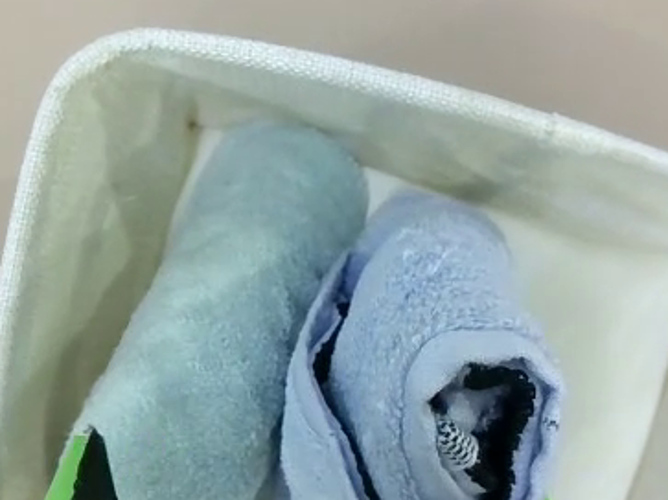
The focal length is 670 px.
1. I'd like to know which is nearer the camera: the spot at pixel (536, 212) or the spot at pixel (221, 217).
The spot at pixel (221, 217).
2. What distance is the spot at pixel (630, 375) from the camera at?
About 30.2 centimetres.
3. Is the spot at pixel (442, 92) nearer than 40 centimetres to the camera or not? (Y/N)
Y.
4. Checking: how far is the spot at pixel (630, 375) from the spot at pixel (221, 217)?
About 21.0 centimetres.
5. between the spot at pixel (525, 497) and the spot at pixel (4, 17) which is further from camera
The spot at pixel (4, 17).
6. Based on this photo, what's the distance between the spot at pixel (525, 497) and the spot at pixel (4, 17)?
About 33.3 centimetres.
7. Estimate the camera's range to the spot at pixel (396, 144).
About 23.3 centimetres.
